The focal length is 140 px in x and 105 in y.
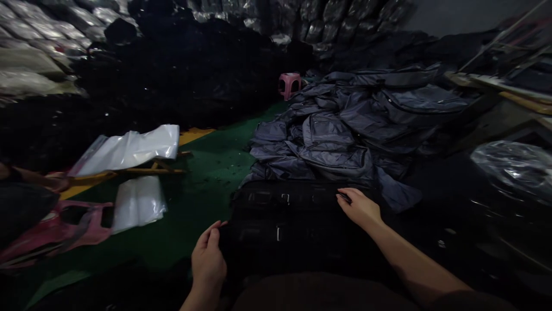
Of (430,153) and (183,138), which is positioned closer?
(430,153)

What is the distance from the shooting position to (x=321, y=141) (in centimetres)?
104.0

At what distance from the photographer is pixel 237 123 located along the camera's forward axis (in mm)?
1602

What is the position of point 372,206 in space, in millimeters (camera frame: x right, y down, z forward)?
(224, 157, 329)

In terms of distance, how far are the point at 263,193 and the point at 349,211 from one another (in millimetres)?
232

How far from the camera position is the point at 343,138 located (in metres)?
1.045

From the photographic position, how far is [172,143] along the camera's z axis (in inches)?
36.59

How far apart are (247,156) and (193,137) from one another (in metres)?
0.825

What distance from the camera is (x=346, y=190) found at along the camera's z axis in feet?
1.280

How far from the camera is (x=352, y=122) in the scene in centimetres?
105.3

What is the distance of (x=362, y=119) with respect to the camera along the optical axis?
1015 mm

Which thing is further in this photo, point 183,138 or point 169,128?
point 183,138

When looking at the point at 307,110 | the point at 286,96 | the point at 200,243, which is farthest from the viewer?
the point at 286,96

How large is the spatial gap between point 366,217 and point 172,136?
1.244 m

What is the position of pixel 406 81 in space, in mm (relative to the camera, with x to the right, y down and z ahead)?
(784, -620, 841)

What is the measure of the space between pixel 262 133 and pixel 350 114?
83.2 centimetres

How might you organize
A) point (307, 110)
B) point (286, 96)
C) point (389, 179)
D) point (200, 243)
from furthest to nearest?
point (286, 96)
point (307, 110)
point (389, 179)
point (200, 243)

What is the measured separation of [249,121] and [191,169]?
91.4cm

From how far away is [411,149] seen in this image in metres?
0.963

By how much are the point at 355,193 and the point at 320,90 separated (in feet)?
4.675

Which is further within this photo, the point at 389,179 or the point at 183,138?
the point at 183,138

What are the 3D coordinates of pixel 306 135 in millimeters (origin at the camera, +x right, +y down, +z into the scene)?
(223, -236, 1145)

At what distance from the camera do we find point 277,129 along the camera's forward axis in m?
1.472
